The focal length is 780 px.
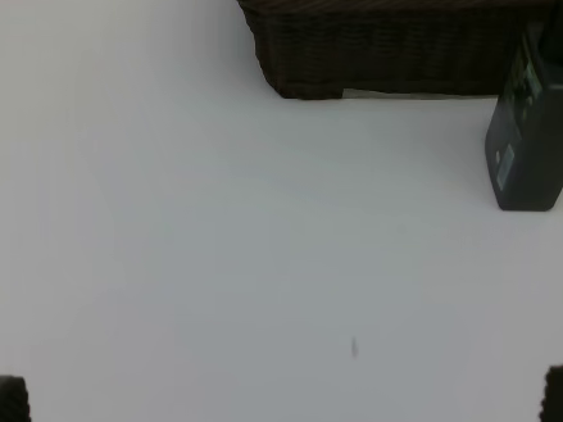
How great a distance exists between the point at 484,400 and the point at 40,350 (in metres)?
0.231

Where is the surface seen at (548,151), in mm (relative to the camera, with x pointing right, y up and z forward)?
(148, 33, 439)

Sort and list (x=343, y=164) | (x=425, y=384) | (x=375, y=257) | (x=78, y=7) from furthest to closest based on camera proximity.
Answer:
(x=78, y=7) → (x=343, y=164) → (x=375, y=257) → (x=425, y=384)

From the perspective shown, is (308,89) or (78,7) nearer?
(308,89)

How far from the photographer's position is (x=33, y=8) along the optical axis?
592 mm

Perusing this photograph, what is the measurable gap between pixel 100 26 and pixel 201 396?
1.027 ft

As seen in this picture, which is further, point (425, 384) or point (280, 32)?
point (280, 32)

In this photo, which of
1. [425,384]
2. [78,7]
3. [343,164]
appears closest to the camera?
[425,384]

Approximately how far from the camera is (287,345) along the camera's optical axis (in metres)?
0.416

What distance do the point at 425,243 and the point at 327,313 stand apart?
3.10 inches

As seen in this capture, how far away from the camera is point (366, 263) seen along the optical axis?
1.487 ft

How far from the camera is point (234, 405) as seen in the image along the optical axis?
15.45 inches

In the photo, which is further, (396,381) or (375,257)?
(375,257)

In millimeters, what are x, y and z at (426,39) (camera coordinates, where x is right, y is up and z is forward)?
(90, 107, 490)

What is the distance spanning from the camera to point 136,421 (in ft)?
1.263

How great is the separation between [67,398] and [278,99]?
9.82 inches

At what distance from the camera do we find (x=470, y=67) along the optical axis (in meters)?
0.517

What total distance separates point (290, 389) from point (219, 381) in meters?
0.036

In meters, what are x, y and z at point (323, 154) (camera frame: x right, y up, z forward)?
(0.028, 0.037, 0.508)

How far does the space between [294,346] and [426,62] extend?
21.3cm

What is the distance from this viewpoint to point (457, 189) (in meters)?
0.493

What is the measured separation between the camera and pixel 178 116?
525mm

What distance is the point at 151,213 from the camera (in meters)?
0.470
